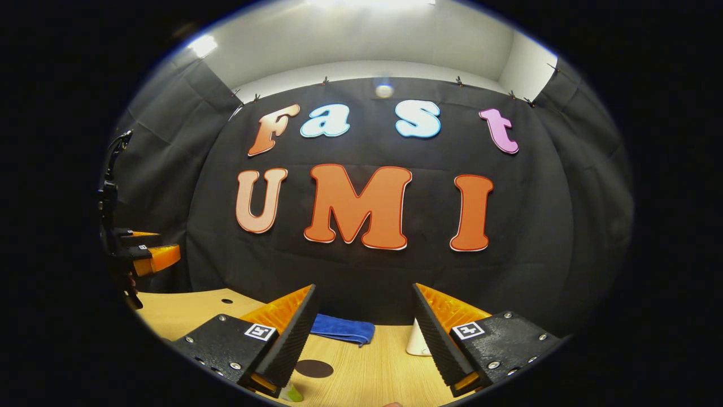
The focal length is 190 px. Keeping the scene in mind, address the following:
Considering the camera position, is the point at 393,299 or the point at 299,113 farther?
the point at 299,113

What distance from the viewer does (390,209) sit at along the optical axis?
1.873 ft

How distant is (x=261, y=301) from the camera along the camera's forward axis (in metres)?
0.596

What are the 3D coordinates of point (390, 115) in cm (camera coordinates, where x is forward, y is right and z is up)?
(66.2, 11.8, 44.0)

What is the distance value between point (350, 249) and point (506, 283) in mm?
626

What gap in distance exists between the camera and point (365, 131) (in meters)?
0.655

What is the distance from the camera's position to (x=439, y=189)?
0.567 m

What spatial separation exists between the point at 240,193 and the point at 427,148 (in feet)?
2.556

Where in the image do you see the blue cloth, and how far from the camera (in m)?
[342,329], 0.464 m

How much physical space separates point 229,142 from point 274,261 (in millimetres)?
770

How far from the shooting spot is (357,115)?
68.3cm

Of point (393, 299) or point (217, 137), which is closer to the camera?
point (393, 299)

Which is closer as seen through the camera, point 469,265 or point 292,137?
point 469,265

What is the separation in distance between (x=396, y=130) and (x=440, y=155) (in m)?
0.202

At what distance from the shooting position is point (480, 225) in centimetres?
51.7

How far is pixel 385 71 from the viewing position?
81.4 cm

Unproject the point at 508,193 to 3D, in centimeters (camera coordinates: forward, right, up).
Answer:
(52.3, 55.9, 6.5)

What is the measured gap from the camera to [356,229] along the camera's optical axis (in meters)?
0.570
